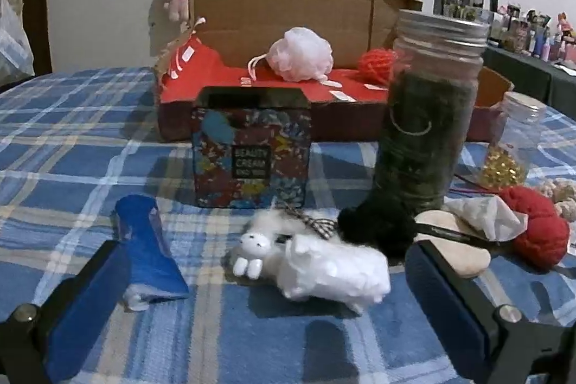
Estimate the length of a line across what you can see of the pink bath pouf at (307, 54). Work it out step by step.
True size: about 9.8 cm
Edges: (261, 54), (332, 54)
Size in pixels = 332 - 261 = 71 px
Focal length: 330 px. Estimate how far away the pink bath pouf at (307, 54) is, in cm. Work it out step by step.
Distance from the camera = focal length * true size / size in pixels = 330 * 9.8 / 71 = 45.5 cm
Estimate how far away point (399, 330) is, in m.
0.123
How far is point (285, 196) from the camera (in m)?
0.203
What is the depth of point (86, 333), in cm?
7.0
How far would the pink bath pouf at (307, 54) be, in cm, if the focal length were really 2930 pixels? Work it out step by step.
Distance from the camera = focal length * true size / size in pixels = 2930 * 9.8 / 71 = 404.4 cm
